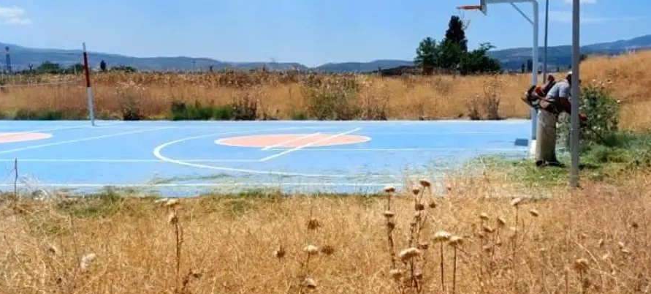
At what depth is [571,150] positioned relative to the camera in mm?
8135

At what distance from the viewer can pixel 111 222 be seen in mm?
6560

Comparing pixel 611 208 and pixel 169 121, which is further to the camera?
pixel 169 121

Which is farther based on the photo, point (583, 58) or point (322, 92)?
point (583, 58)

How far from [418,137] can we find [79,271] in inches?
524

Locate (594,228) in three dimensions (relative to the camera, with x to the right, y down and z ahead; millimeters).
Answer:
(1873, 568, 5085)

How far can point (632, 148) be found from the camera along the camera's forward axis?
12.0 metres

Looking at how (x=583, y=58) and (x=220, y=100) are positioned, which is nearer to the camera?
(x=220, y=100)

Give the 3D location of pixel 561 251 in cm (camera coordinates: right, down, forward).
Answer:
(148, 66, 460)

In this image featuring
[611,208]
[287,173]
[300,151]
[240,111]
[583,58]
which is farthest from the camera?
[583,58]

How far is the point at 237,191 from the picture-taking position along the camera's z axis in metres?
9.52

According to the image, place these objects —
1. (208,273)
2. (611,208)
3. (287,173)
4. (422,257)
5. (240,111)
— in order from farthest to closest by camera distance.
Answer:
(240,111), (287,173), (611,208), (208,273), (422,257)

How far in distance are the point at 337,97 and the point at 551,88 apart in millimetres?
12727

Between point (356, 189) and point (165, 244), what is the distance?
4744mm

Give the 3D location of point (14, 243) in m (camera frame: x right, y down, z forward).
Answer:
(-2.02, 0.64, 5.13)

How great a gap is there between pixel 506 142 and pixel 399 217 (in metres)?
9.34

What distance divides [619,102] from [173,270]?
13.0 m

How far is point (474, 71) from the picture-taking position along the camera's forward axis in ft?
167

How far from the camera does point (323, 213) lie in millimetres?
6387

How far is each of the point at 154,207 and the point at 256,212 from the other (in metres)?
1.03

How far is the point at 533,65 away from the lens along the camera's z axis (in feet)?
45.2

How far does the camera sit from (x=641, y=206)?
5.51 meters

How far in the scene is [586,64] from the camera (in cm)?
3393
